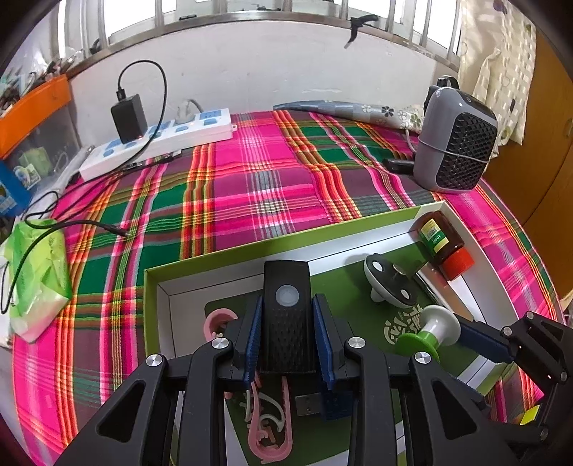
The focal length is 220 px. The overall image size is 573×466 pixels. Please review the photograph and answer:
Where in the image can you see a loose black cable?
(83,222)

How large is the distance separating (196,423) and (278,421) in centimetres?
6.0

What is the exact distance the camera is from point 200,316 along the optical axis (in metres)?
0.129

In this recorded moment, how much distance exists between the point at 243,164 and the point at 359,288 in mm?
176

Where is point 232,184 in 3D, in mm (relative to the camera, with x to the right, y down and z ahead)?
(-51, -58, 204)

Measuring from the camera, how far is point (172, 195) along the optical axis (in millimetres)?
197

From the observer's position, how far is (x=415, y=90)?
18.21 inches

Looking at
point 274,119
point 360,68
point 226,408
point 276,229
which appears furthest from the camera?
point 360,68

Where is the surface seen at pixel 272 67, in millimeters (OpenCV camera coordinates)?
(-29, -392, 375)

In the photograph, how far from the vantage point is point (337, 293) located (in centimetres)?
14.3

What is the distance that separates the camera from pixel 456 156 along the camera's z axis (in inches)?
6.78

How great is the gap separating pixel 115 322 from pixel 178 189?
5.56 inches

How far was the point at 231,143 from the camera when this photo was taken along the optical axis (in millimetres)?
264

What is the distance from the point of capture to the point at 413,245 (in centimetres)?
16.9

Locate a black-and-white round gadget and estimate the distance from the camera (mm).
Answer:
(388, 280), 127 mm

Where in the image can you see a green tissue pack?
(35, 272)

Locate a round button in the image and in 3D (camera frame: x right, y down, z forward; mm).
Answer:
[287, 295], at (1, 28, 116)

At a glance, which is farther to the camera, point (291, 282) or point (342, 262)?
point (342, 262)

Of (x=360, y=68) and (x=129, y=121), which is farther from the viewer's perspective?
(x=360, y=68)

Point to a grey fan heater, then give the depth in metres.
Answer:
[454,139], 0.159 metres

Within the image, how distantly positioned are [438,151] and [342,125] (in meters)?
0.189

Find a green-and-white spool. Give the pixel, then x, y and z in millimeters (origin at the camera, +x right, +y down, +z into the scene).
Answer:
[430,333], at (83, 52, 99)

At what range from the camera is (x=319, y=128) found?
0.308 meters
